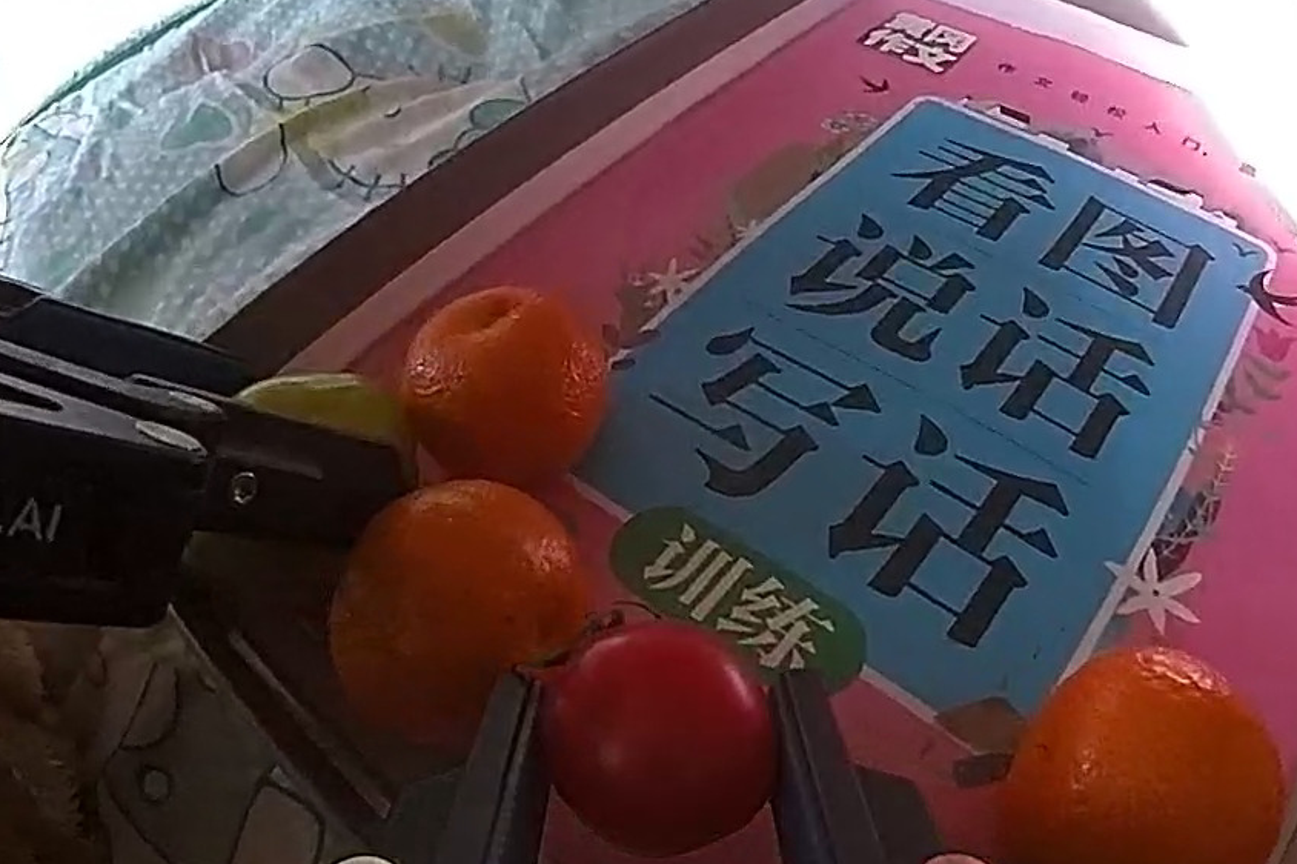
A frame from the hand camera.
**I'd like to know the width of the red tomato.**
0.027 m

